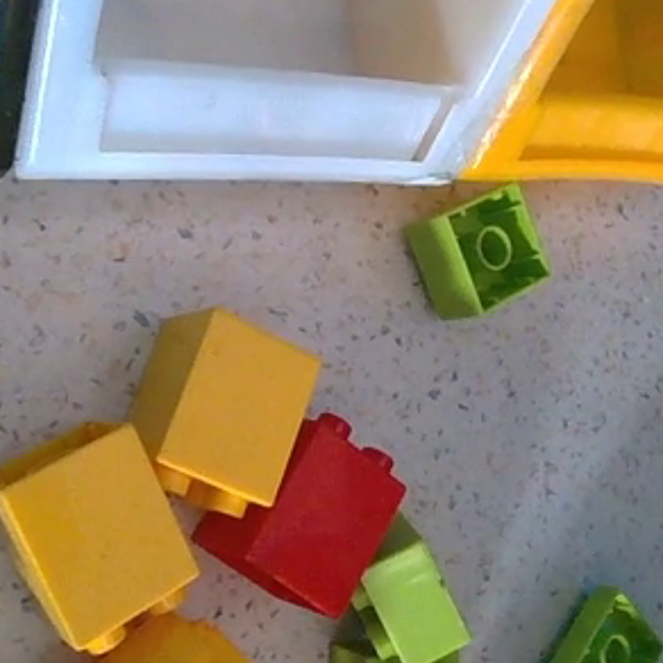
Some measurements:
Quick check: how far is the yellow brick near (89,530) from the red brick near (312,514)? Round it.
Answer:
Approximately 6 cm
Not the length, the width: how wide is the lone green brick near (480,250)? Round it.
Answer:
Approximately 4 cm
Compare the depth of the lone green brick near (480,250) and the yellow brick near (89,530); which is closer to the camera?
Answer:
The yellow brick
